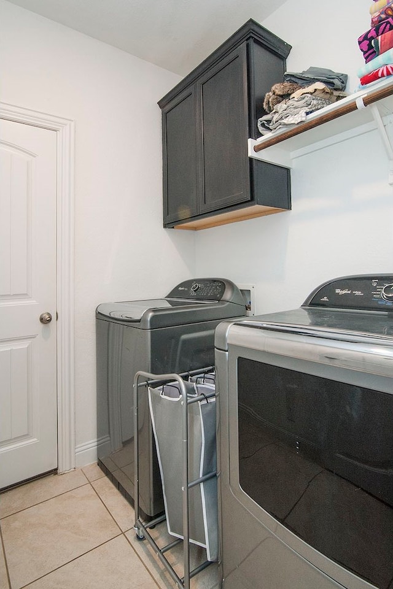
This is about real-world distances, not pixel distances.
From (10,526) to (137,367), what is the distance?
0.93 meters

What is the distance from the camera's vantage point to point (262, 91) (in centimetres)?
162

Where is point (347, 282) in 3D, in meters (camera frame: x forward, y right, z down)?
(1.33, 0.63, -0.05)

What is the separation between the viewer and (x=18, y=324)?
70.6 inches

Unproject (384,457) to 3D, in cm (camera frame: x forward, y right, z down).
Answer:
(64, 38, 33)

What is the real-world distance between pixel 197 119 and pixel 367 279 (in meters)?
1.36

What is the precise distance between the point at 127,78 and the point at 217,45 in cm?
62

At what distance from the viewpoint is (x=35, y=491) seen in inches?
68.3

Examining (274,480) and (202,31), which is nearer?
(274,480)

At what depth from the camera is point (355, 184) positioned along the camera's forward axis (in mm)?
1453

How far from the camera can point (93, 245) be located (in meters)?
2.02

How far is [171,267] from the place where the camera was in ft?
7.77

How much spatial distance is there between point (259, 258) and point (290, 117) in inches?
30.9

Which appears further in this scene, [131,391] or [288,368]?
[131,391]

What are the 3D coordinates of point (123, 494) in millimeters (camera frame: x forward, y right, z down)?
(1694, -385, 1057)

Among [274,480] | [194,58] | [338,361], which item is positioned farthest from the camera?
[194,58]

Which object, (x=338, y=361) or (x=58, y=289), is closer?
(x=338, y=361)

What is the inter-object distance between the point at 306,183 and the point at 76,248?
4.49ft

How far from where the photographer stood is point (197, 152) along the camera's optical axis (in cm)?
193

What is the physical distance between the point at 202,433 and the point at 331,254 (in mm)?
1022

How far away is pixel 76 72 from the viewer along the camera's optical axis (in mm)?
1945

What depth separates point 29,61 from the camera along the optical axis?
70.3 inches

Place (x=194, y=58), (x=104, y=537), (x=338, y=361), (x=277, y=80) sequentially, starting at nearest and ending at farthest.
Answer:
(x=338, y=361), (x=104, y=537), (x=277, y=80), (x=194, y=58)
